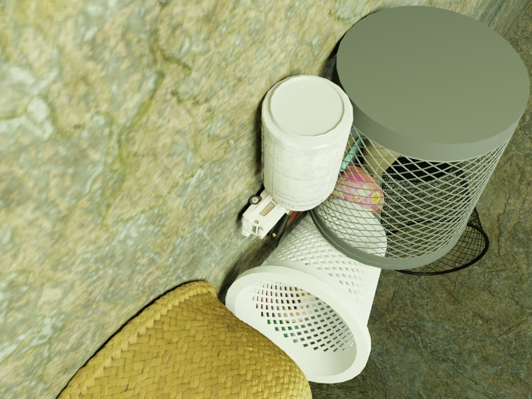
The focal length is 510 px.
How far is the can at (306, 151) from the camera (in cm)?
48.3
